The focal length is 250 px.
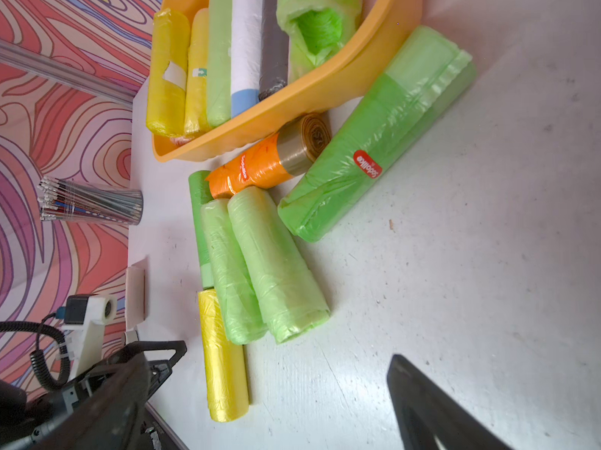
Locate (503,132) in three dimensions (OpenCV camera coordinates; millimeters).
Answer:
(118, -51, 168)

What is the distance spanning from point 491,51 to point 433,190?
8.3 cm

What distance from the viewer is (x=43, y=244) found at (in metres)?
0.538

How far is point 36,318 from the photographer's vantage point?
519mm

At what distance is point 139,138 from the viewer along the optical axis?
615 millimetres

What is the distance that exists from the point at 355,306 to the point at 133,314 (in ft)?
1.623

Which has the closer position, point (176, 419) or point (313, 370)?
point (313, 370)

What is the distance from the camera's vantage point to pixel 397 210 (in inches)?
7.98

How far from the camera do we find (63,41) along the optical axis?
0.519 meters

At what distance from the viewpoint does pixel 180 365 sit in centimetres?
41.1

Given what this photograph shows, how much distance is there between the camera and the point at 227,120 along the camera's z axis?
11.45 inches

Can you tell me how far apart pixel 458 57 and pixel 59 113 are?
2.789ft

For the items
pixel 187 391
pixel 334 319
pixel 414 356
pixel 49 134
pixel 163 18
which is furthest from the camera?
pixel 49 134

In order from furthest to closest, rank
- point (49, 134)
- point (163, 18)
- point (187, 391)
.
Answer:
point (49, 134), point (187, 391), point (163, 18)

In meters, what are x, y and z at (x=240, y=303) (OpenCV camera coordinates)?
(-0.061, 0.073, 0.250)

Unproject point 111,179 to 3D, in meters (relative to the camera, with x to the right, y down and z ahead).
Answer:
(-0.538, -0.120, 0.660)

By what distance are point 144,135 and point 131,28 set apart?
21.0 cm

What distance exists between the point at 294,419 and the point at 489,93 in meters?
0.293

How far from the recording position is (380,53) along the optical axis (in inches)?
6.55

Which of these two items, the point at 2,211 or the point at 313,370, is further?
the point at 2,211

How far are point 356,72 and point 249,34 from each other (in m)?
0.156

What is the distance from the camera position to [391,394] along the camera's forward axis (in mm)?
101

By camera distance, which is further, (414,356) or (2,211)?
(2,211)
